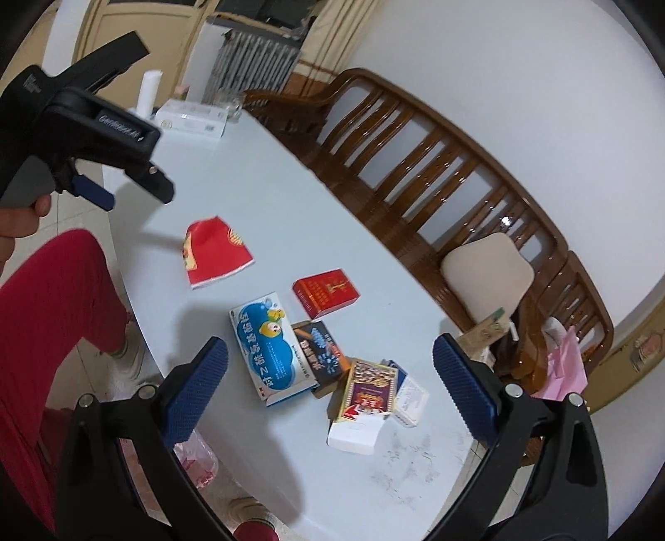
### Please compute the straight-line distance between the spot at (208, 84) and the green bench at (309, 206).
no green bench visible

### Compute the depth of the spot at (209, 424) in camera coordinates.
195 millimeters

### Does the spot at (386, 307) fall at a range of less than 300 millimeters from the camera?
no

### Do you have the small red box in sight?
yes

### Tell which is farther away: the beige cushion or the spot at (406, 303).
the beige cushion

### Please identify which of the spot at (277, 403) and the wooden bench at (437, 167) is nearest the camera.
the spot at (277, 403)

